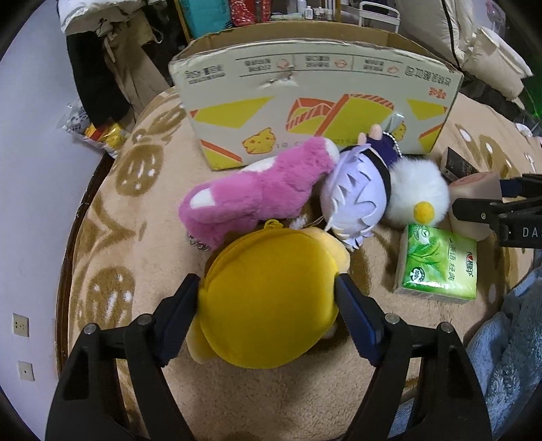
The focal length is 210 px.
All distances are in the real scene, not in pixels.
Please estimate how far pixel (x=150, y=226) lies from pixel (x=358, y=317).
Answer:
7.9 in
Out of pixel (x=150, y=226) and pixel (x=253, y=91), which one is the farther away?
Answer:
pixel (x=150, y=226)
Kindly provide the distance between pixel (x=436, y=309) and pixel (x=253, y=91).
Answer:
9.0 in
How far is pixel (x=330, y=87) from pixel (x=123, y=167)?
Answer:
11.3 in
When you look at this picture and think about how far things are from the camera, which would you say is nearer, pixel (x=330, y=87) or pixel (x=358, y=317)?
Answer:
pixel (x=358, y=317)
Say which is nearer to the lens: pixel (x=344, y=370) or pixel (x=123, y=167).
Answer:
pixel (x=344, y=370)
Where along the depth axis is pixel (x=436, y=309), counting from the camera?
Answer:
4.8 in
